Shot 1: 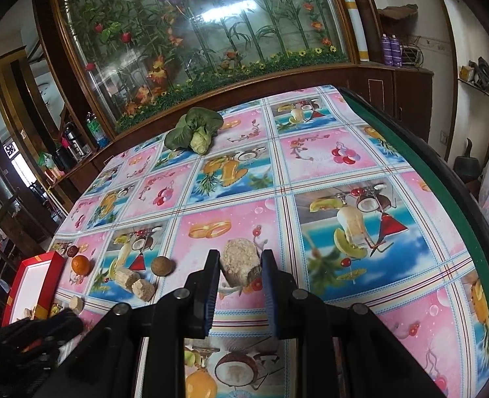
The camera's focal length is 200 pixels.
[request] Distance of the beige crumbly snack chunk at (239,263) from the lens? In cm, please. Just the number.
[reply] 10.9
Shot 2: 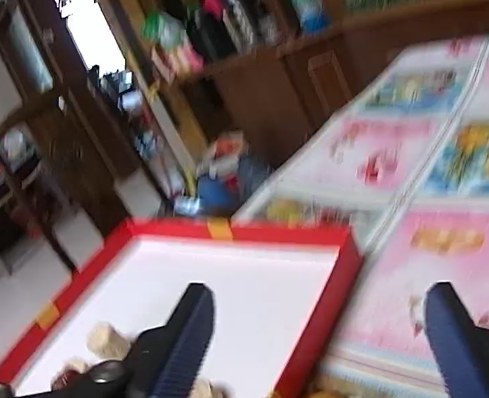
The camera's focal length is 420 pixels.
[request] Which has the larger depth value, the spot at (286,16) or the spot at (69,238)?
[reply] spot at (69,238)
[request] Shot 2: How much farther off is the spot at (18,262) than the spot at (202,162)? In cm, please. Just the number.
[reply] 129.2
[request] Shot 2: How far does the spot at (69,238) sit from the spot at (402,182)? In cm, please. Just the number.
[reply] 333.1
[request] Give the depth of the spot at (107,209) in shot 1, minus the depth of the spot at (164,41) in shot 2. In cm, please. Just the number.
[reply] -154.2
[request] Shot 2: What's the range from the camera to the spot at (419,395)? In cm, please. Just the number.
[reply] 18.1
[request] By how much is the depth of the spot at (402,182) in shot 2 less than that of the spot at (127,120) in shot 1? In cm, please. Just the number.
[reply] 90.3
